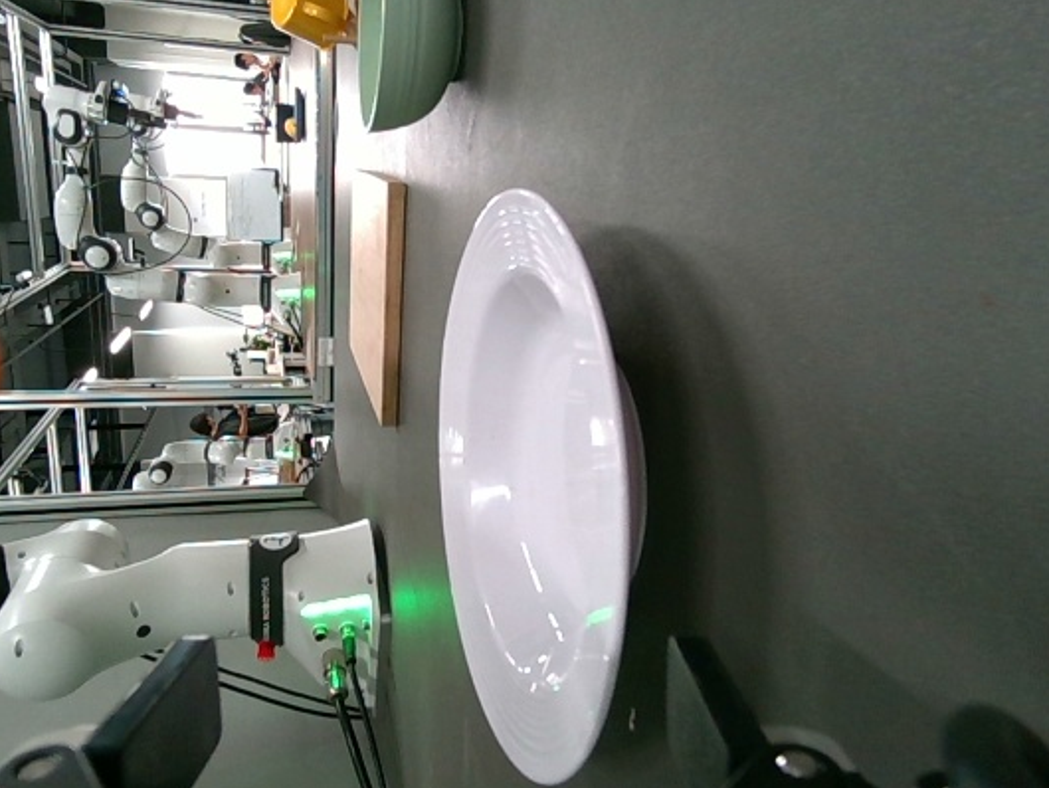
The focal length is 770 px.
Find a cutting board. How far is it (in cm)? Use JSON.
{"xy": [379, 198], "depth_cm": 75.2}
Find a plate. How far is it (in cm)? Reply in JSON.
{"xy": [541, 466], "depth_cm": 33.7}
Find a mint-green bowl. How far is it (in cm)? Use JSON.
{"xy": [408, 2], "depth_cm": 45.3}
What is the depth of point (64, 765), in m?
0.106
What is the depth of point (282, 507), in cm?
148.7
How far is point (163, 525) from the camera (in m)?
1.357
